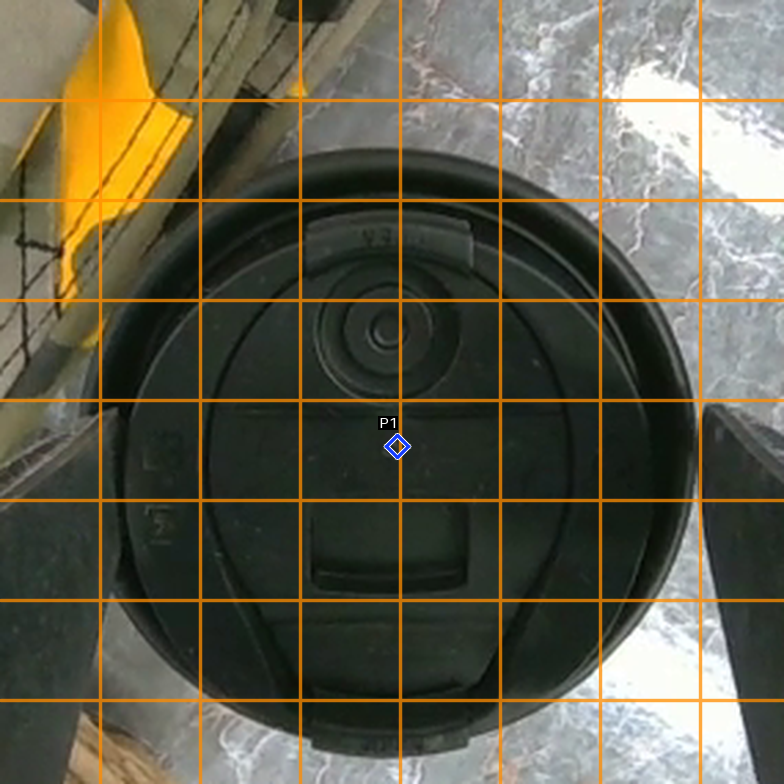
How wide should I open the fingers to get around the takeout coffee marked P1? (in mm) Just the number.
80
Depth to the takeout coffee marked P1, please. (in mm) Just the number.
143
